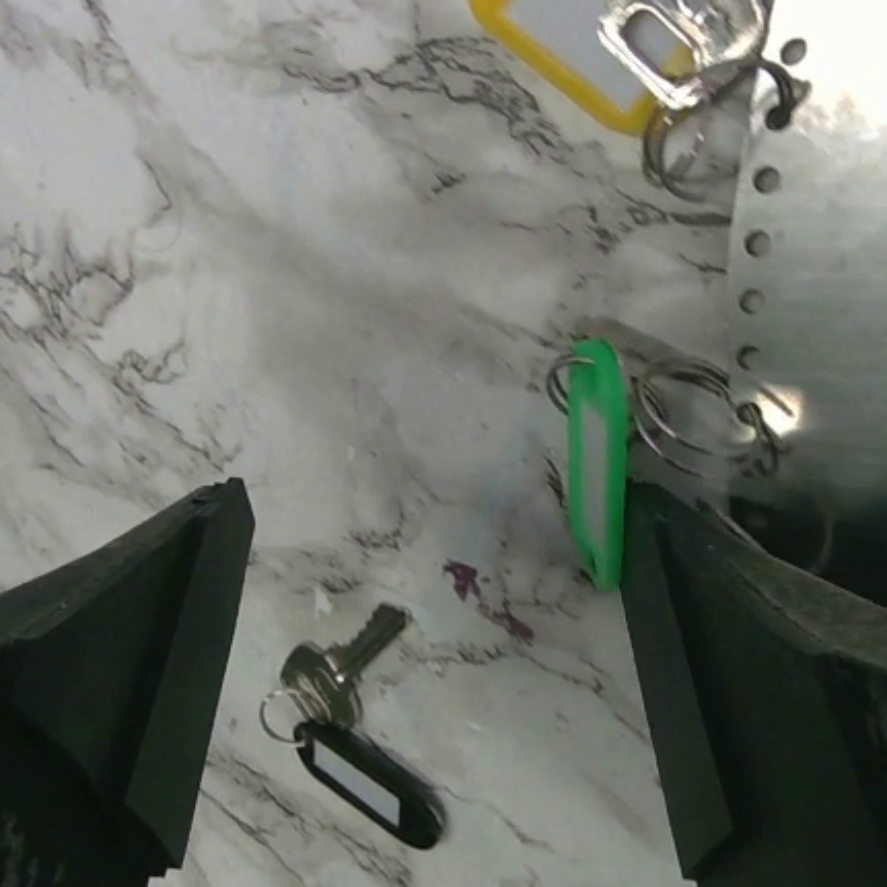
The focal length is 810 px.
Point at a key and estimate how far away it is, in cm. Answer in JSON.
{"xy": [340, 758], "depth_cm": 21.3}
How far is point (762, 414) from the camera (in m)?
0.138
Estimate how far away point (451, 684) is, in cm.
19.0
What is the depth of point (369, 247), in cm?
17.4
